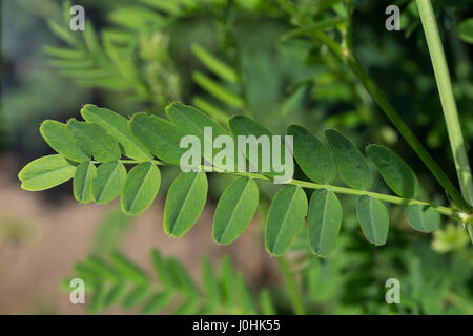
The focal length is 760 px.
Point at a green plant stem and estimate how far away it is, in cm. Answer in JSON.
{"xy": [316, 185], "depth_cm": 26.0}
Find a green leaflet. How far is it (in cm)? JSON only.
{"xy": [285, 218], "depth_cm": 25.7}
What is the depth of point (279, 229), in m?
0.26
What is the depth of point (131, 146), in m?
0.26
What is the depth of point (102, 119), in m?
0.26
